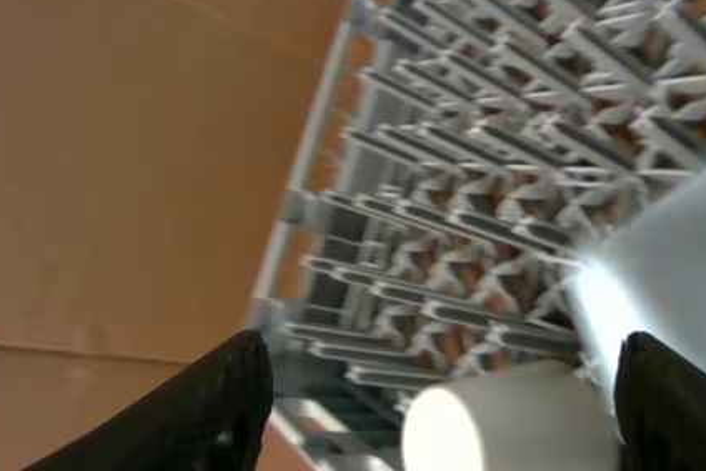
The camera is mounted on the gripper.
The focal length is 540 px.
What 3D move, in the hand's own frame, puts the fingertips on the small white cup near (515, 420)? Give it in centimetres. Reply in plain English. Travel 3.8 centimeters to the right, 14.0 centimeters down and 10.3 centimeters forward.
